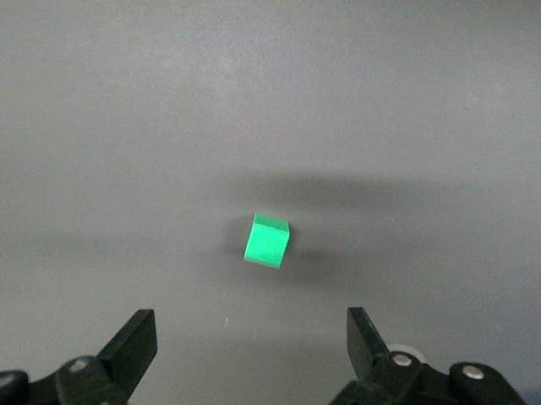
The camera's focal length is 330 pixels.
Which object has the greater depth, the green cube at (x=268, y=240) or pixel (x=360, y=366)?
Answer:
The green cube at (x=268, y=240).
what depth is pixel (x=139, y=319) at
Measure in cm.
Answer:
13.8 centimetres.
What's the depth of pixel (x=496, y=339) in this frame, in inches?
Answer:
14.4 inches.
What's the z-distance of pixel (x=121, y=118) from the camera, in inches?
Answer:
11.8 inches.
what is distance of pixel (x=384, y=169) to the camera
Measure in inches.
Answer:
12.4 inches.
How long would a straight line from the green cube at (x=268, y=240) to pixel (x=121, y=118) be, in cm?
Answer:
17.6 centimetres.
